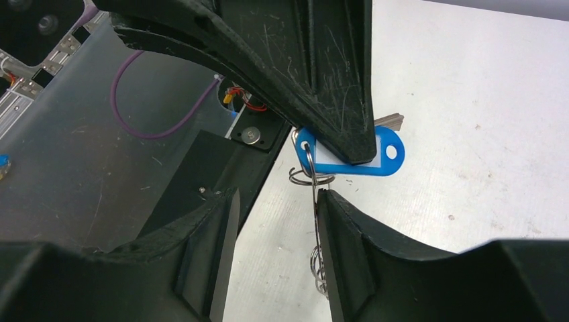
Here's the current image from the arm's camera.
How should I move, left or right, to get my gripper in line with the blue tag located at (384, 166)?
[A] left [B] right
B
